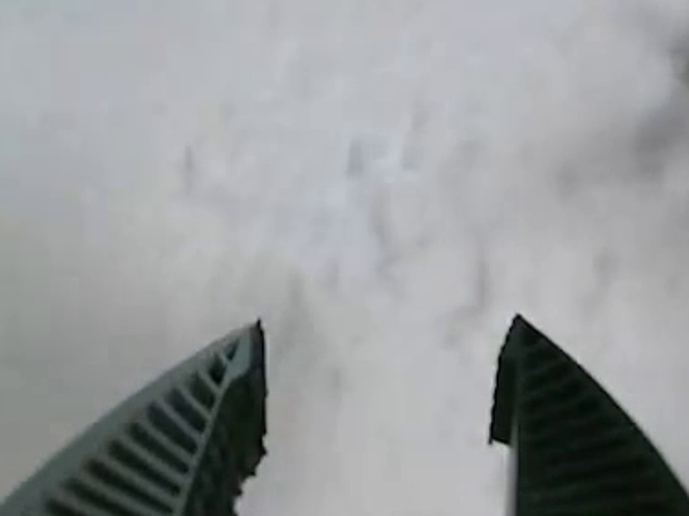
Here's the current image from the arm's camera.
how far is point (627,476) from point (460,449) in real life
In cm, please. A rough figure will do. 11 cm
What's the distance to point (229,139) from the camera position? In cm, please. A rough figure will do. 25 cm
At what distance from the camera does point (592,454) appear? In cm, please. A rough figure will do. 10 cm
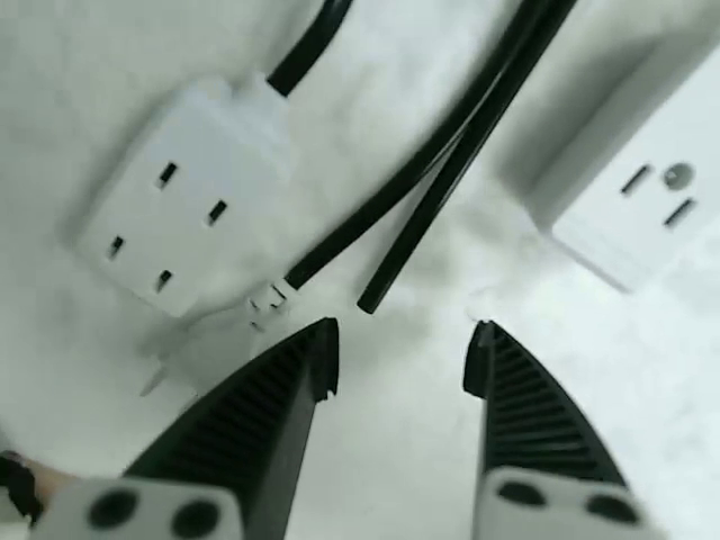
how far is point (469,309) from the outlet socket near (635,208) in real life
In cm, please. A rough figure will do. 5 cm
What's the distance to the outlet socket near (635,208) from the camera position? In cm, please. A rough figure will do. 10 cm
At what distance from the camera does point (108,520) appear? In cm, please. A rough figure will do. 7 cm
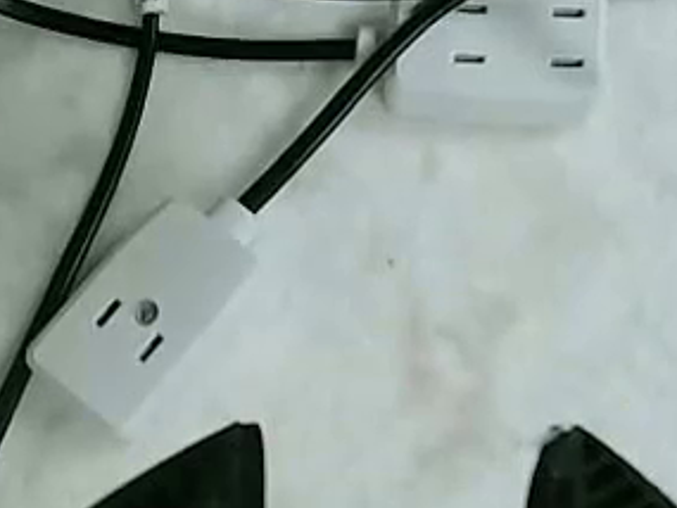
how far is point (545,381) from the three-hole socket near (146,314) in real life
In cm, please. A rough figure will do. 9 cm
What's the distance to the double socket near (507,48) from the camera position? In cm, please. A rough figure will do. 24 cm
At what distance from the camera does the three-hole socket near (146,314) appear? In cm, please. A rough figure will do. 23 cm
